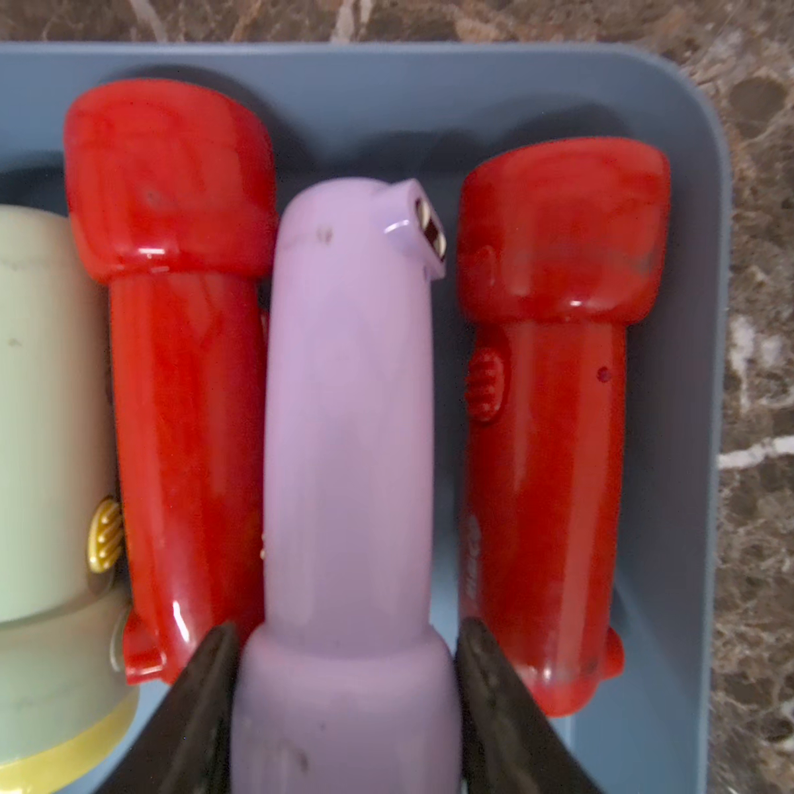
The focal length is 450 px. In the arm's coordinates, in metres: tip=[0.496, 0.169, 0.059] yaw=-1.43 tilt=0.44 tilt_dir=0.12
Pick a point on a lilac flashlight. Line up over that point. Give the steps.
Lilac flashlight: pixel (348, 446)
Spot straight below the gripper: (346, 648)
Error right in the picture ≈ 0.000 m
Error up in the picture ≈ 0.042 m
Picture right, in the arm's axes = (cos(yaw), sin(yaw)) = (cos(-1.43), sin(-1.43)) = (0.140, -0.990)
Picture up, in the arm's axes = (-sin(yaw), cos(yaw)) = (0.990, 0.140)
Move = error right × picture right + error up × picture up = 0.000 × (0.140, -0.990) + 0.042 × (0.990, 0.140) = (0.042, 0.006) m
Goal = tip + move = (0.496, 0.169) + (0.042, 0.006) = (0.538, 0.175) m
Length of the move = √(0.042² + 0.006²) = 0.042 m
Lined up before moving (within 0.02 m)? 0.042 ≥ 0.02, so no
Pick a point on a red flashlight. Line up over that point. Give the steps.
Red flashlight: pixel (188, 343)
Spot straight below the gripper: (346, 648)
Error right in the picture ≈ -0.034 m
Error up in the picture ≈ 0.061 m
Picture right, in the arm's axes = (cos(yaw), sin(yaw)) = (cos(-1.43), sin(-1.43)) = (0.140, -0.990)
Picture up, in the arm's axes = (-sin(yaw), cos(yaw)) = (0.990, 0.140)
Move = error right × picture right + error up × picture up = -0.034 × (0.140, -0.990) + 0.061 × (0.990, 0.140) = (0.056, 0.042) m
Goal = tip + move = (0.496, 0.169) + (0.056, 0.042) = (0.552, 0.211) m
Length of the move = √(0.056² + 0.042²) = 0.070 m
Lined up before moving (within 0.02 m)? 0.070 ≥ 0.02, so no
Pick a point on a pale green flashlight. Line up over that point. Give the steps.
Pale green flashlight: pixel (16, 411)
Spot straight below the gripper: (346, 648)
Error right in the picture ≈ -0.072 m
Error up in the picture ≈ 0.048 m
Picture right, in the arm's axes = (cos(yaw), sin(yaw)) = (cos(-1.43), sin(-1.43)) = (0.140, -0.990)
Picture up, in the arm's axes = (-sin(yaw), cos(yaw)) = (0.990, 0.140)
Move = error right × picture right + error up × picture up = -0.072 × (0.140, -0.990) + 0.048 × (0.990, 0.140) = (0.037, 0.078) m
Goal = tip + move = (0.496, 0.169) + (0.037, 0.078) = (0.533, 0.247) m
Length of the move = √(0.037² + 0.078²) = 0.086 m
Lined up before moving (within 0.02 m)? 0.086 ≥ 0.02, so no
